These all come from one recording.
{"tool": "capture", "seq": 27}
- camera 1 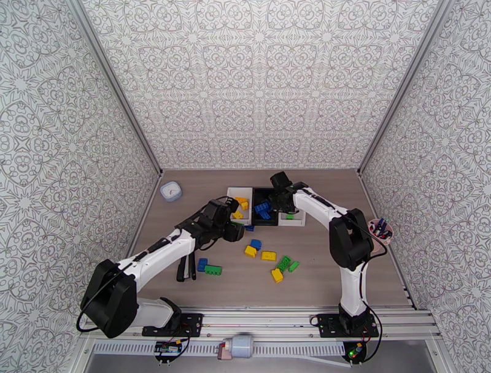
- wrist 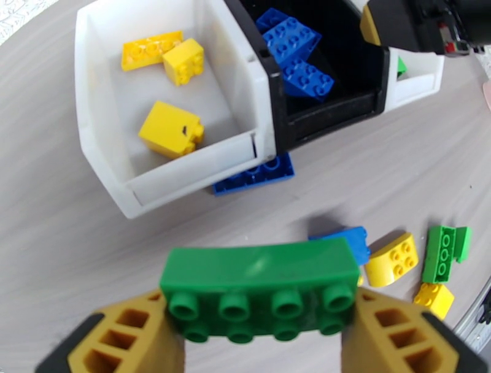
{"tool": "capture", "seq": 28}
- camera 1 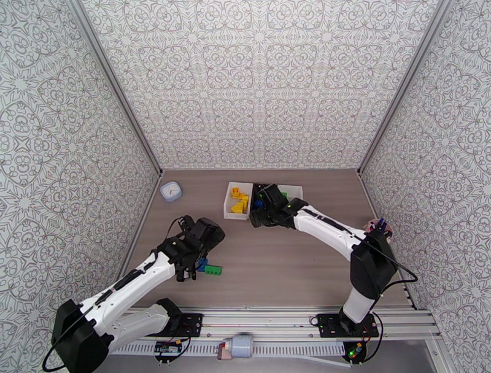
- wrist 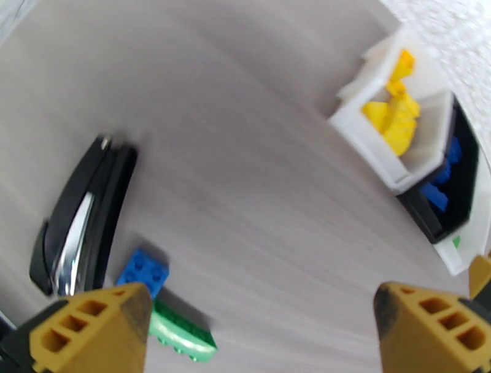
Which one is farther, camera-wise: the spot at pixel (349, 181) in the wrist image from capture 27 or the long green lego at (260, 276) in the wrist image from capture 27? spot at pixel (349, 181) in the wrist image from capture 27
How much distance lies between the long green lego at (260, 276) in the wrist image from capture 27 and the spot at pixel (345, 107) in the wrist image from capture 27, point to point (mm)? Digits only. 170
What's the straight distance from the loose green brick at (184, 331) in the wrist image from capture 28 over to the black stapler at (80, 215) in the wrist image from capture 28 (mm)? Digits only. 120
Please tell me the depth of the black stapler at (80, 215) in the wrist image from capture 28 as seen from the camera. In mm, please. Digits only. 156
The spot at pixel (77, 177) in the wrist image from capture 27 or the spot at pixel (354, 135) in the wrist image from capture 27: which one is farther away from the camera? spot at pixel (354, 135) in the wrist image from capture 27
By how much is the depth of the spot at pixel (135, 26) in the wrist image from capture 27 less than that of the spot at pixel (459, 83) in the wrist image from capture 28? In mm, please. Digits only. 206
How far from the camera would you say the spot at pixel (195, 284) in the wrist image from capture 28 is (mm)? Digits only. 206
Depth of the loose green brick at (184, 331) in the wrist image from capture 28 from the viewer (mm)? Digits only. 168
